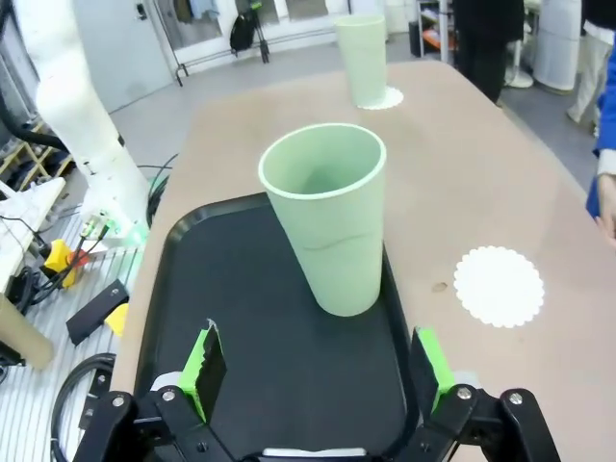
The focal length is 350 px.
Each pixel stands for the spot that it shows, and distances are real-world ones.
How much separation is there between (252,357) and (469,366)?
194mm

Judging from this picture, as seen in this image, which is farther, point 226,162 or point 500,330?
point 226,162

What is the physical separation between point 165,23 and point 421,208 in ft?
12.797

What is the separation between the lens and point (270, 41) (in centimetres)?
338.0

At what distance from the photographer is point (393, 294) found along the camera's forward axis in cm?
31.4

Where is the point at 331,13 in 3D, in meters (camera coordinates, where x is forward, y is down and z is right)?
(3.232, -2.489, 0.221)

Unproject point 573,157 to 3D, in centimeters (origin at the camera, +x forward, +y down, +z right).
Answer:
(164.8, -51.8, 158.2)

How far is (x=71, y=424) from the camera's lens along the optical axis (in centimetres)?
42.2

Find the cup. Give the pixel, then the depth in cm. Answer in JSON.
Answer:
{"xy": [333, 217], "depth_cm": 21.0}

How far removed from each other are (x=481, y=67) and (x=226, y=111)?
178.7 centimetres

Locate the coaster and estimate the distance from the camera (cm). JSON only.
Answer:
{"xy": [499, 285], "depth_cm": 31.0}

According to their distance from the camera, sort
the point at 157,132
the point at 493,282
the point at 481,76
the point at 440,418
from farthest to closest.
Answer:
1. the point at 157,132
2. the point at 481,76
3. the point at 493,282
4. the point at 440,418

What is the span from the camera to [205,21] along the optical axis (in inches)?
122.43

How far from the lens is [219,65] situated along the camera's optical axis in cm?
361.8

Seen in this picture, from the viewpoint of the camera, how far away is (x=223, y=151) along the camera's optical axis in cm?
57.1

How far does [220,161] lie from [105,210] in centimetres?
30.5

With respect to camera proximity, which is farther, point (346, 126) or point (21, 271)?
point (21, 271)

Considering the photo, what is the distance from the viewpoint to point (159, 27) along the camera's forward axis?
3029mm

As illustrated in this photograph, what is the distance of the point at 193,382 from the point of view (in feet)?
0.328
